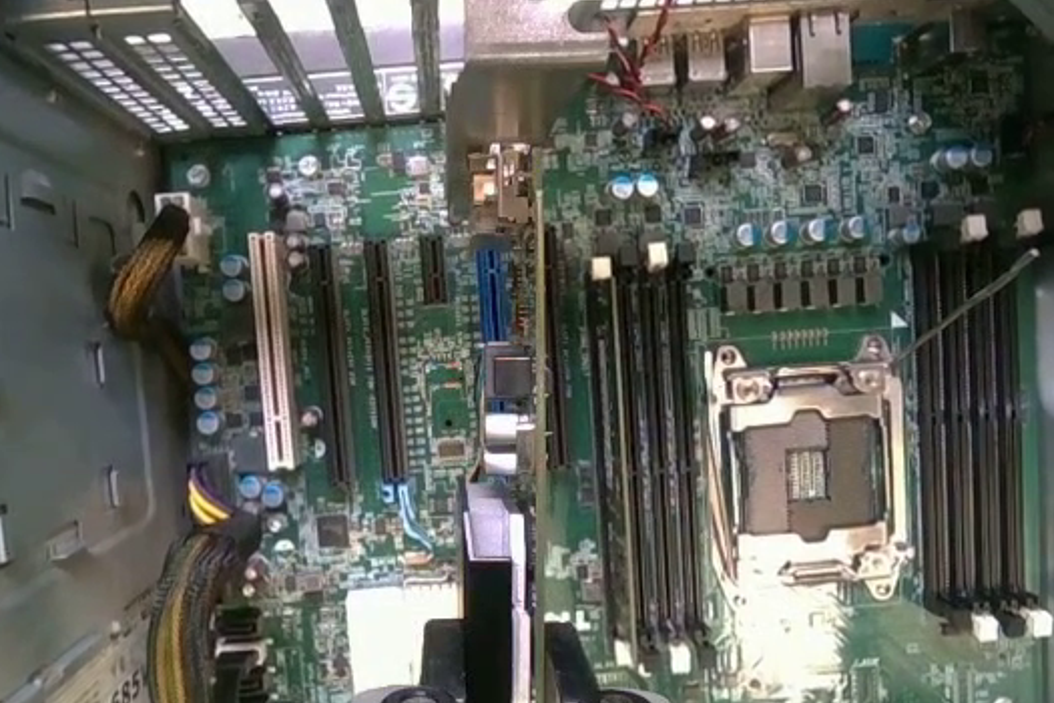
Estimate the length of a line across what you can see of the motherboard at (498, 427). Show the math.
Physical span ≈ 32.0 cm
Opposite edges: (192, 436), (1034, 414)
Apparent span = √((1034 − 192)² + (436 − 414)²) = 842 px
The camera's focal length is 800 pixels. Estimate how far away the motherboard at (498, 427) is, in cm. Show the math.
Distance = focal length × physical span / apparent span = 800 × 32.0 / 842 = 30.4 cm
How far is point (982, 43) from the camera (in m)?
0.269
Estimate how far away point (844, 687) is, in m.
0.306
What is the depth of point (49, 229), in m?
0.217
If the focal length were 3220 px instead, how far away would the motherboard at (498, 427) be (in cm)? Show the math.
Distance = focal length × physical span / apparent span = 3220 × 32.0 / 842 = 122.4 cm
